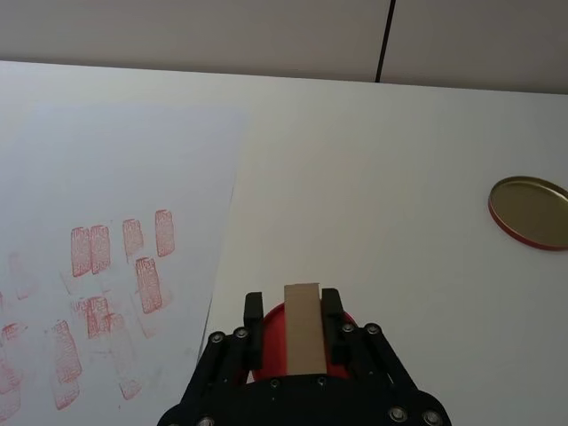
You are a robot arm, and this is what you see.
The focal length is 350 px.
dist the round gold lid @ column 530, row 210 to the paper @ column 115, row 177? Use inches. Around 13.0 inches.
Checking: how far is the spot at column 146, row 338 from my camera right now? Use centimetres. Depth: 20.9 centimetres.
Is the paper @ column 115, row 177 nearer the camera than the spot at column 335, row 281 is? no
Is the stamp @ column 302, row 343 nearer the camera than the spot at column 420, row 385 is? yes
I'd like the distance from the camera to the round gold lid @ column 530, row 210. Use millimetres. 259 millimetres.
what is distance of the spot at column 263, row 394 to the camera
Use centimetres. Close to 10.9 centimetres.
